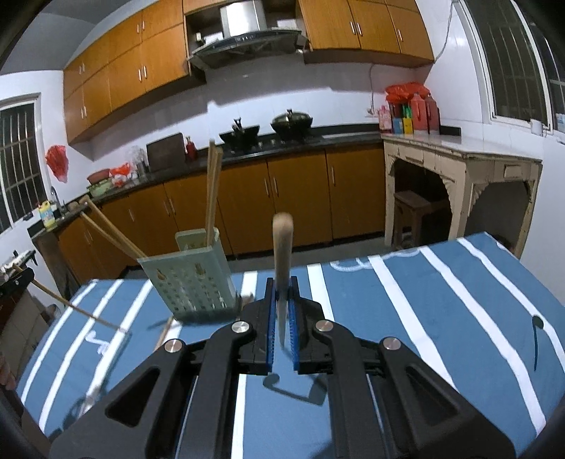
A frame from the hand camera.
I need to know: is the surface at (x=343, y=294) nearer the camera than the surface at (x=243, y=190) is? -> Yep.
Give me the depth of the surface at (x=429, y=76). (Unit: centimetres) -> 128
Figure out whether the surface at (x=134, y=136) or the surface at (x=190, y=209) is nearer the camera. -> surface at (x=190, y=209)
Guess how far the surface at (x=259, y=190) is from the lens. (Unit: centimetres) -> 144
